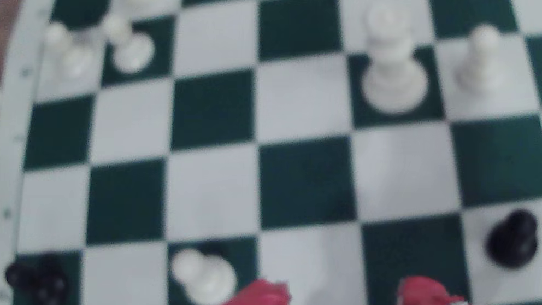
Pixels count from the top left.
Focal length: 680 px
**Question:** How far back from the lens is point (446, 178)?
A. 224 mm
B. 420 mm
**Answer:** A

**Question:** How far back from the lens is point (494, 210)?
A. 217 mm
B. 55 mm
C. 109 mm
**Answer:** A

**Question:** How far back from the lens is point (98, 41)?
A. 276 mm
B. 152 mm
**Answer:** A

